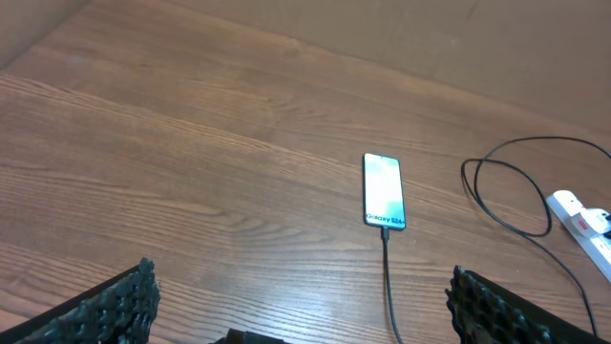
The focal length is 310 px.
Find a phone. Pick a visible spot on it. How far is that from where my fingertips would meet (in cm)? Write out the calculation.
Where the fingertips would meet: at (303, 282), depth ≈ 9.5 cm
Phone: at (385, 208), depth ≈ 55.7 cm
Ahead = object depth − fingertip depth = 55.7 − 9.5 = 46.2 cm
Right of the fingertips ≈ 14.2 cm
Down from the fingertips ≈ 3.1 cm
Straight-line distance = √(ahead² + right² + down²) = √(46.2² + 14.2² + 3.1²) = 48.4 cm
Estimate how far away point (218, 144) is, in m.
0.57
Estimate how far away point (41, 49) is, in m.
0.61
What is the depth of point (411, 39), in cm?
78.5
